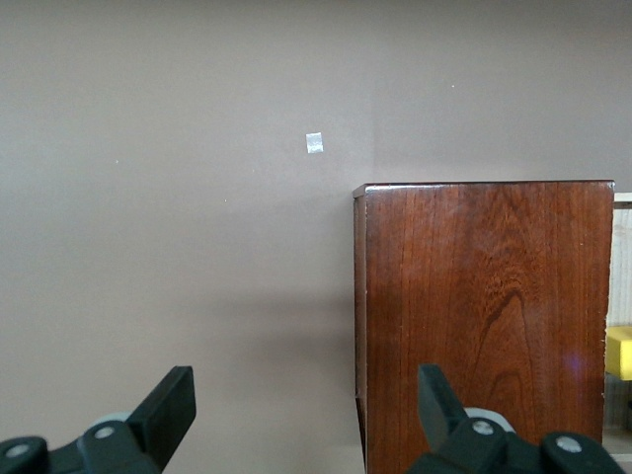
Operator: In this picture, how far from the camera is the spot at column 388, row 326? Roughly is fine.
Robot: 0.40 m
Operator: distance from camera to the spot at column 402, row 162? Roughly is fine.
Robot: 0.59 m
Operator: What's the distance from my viewpoint to the spot at column 106, row 179? Roughly is fine.
Robot: 0.60 m
Operator: Ranking the spot at column 424, row 255 and the spot at column 419, row 137 by distance from the camera, which comes out farther?
Robot: The spot at column 419, row 137
